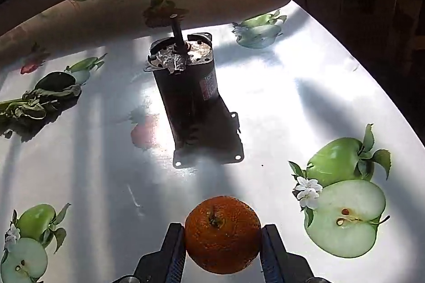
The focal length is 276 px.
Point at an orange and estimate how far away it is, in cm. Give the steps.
Pixel: (223, 234)
Edges: (184, 235), (261, 235)
Size in the image = 261 - 184 = 77 px
True size ≈ 3.2 cm
Depth = focal length × true size / size in the image = 276 × 3.2 / 77 = 11.5 cm
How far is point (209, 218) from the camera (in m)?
0.109
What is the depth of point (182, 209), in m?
0.201
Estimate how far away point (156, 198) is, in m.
0.209
